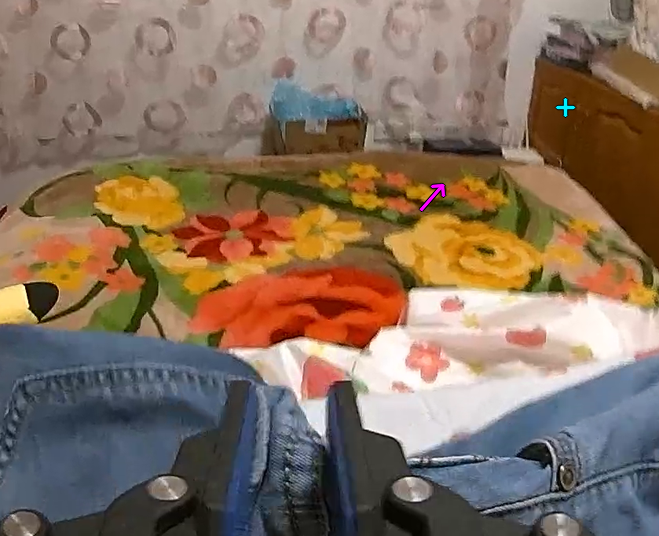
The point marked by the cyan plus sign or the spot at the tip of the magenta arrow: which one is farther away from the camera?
the point marked by the cyan plus sign
